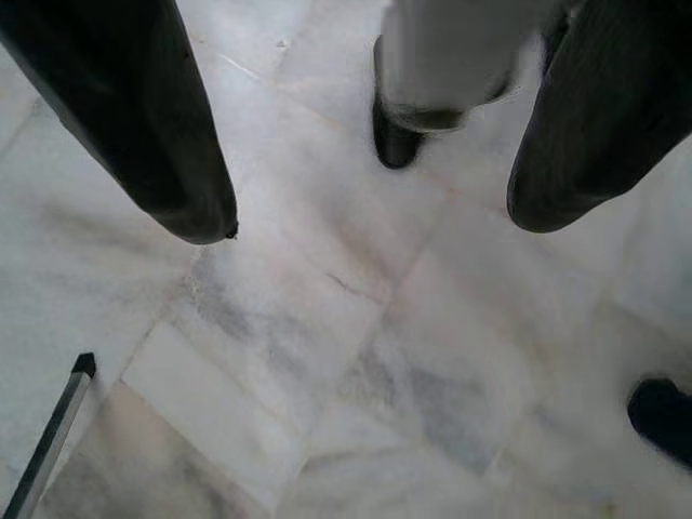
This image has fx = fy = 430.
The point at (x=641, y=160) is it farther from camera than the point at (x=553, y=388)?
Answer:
nope
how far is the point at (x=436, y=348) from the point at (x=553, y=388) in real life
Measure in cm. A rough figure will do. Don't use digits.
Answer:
nineteen centimetres
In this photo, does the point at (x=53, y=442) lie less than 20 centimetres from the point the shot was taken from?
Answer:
nope
